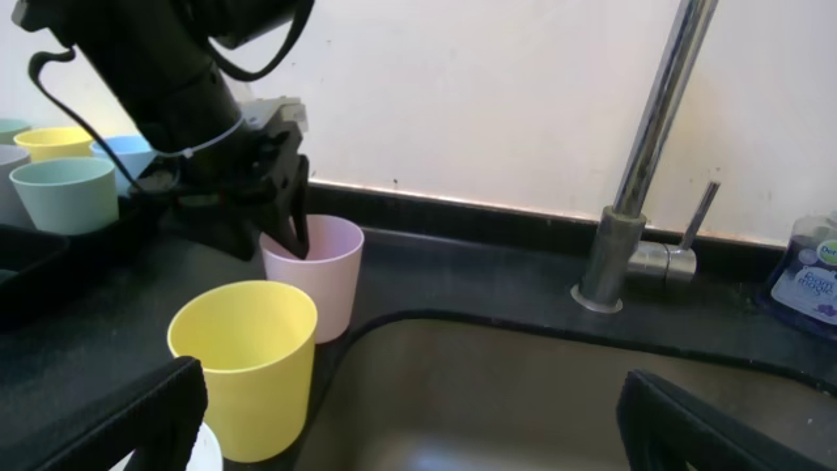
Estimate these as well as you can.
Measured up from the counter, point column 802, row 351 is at 0 millimeters.
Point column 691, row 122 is 156 millimeters above the counter.
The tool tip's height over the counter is 167 millimeters.
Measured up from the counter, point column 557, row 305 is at 0 millimeters.
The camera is 242 millimeters above the counter.
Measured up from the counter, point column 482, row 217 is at 32 millimeters.
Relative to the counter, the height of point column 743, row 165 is 121 millimeters.
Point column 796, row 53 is 225 millimeters above the counter.
